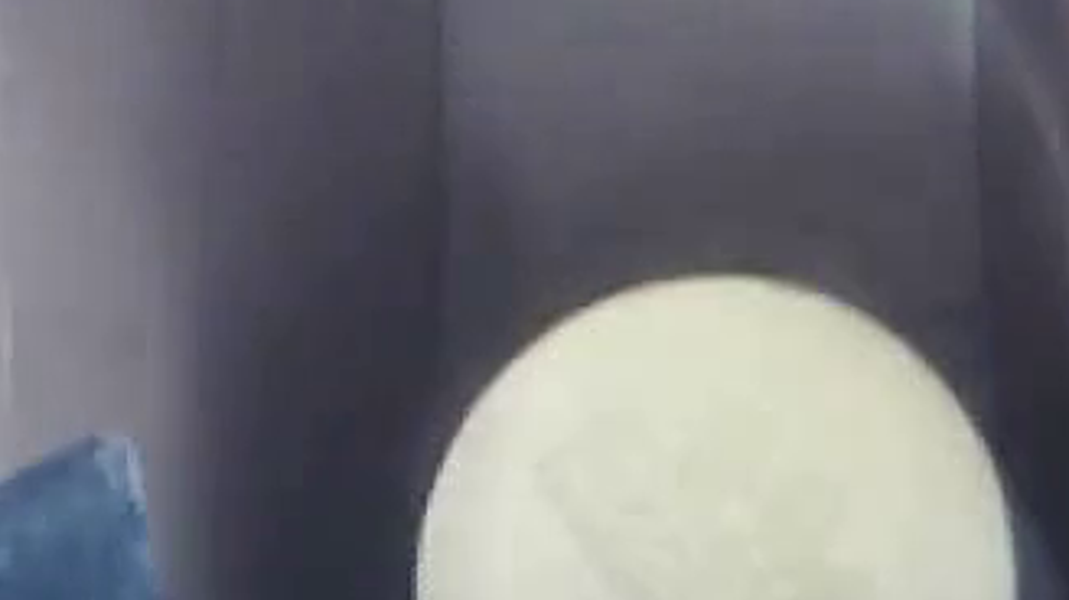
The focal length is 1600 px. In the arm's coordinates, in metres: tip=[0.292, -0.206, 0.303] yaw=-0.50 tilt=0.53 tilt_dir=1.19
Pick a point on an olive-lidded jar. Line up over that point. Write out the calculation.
Olive-lidded jar: at (712, 578)
Spot straight below the gripper: (835, 473)
Error right in the picture ≈ -0.019 m
Error up in the picture ≈ -0.016 m
Picture right, in the arm's axes = (cos(yaw), sin(yaw)) = (cos(-0.50), sin(-0.50)) = (0.878, -0.479)
Picture up, in the arm's axes = (-sin(yaw), cos(yaw)) = (0.479, 0.878)
Move = error right × picture right + error up × picture up = -0.019 × (0.878, -0.479) + (-0.016) × (0.479, 0.878) = (-0.024, -0.005) m
Target = tip + move = (0.292, -0.206) + (-0.024, -0.005) = (0.268, -0.211) m
Length of the move = √((-0.024)² + (-0.005)²) = 0.025 m
Lined up to begin with (within 0.02 m)? 0.025 ≥ 0.02, so no
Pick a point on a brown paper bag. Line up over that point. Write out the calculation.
Brown paper bag: at (154, 73)
Spot straight below the gripper: (835, 473)
Error right in the picture ≈ -0.107 m
Error up in the picture ≈ 0.062 m
Picture right, in the arm's axes = (cos(yaw), sin(yaw)) = (cos(-0.50), sin(-0.50)) = (0.878, -0.479)
Picture up, in the arm's axes = (-sin(yaw), cos(yaw)) = (0.479, 0.878)
Move = error right × picture right + error up × picture up = -0.107 × (0.878, -0.479) + 0.062 × (0.479, 0.878) = (-0.064, 0.106) m
Target = tip + move = (0.292, -0.206) + (-0.064, 0.106) = (0.228, -0.100) m
Length of the move = √((-0.064)² + 0.106²) = 0.124 m
Lined up to begin with (within 0.02 m)? 0.124 ≥ 0.02, so no
